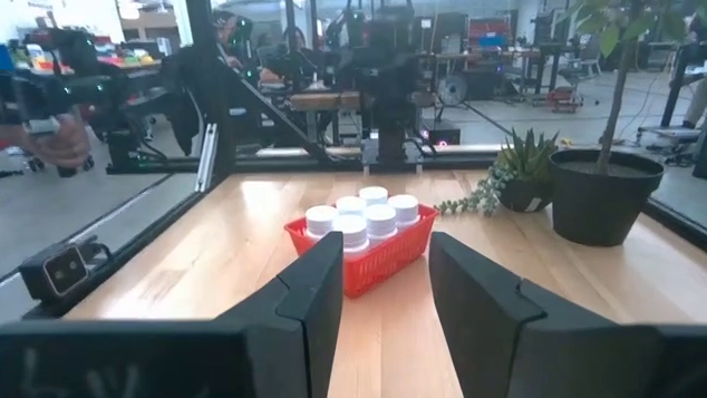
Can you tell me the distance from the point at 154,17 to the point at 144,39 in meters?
0.252

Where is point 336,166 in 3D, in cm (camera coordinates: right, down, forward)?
(-3.6, -6.8, 76.6)

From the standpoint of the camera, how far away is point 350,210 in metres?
0.399

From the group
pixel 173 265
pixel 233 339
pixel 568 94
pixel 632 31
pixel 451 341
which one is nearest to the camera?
pixel 233 339

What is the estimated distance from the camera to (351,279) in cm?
36.1

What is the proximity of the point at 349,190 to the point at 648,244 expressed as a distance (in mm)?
440

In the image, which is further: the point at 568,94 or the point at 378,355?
the point at 568,94

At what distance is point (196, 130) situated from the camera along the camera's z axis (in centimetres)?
79.5

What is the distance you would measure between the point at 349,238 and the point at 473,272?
0.935ft

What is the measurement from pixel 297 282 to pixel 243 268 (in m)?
0.392

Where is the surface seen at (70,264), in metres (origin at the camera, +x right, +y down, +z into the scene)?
(-0.310, 0.072, 0.391)

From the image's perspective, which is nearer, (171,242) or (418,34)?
(171,242)

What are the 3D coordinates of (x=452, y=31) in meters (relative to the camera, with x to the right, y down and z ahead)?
(1.027, -1.741, 3.752)

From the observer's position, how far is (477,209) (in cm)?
56.4

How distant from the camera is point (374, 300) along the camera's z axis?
37.4cm

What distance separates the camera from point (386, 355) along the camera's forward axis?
0.308m

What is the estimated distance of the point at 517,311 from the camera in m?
0.061

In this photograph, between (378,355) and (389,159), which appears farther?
(389,159)

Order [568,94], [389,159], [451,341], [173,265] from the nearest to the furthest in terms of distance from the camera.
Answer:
[451,341] < [173,265] < [389,159] < [568,94]

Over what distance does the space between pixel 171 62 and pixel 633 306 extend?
2.772ft

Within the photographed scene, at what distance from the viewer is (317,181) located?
2.354 feet

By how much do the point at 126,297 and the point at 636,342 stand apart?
466 millimetres

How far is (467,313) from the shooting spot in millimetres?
77
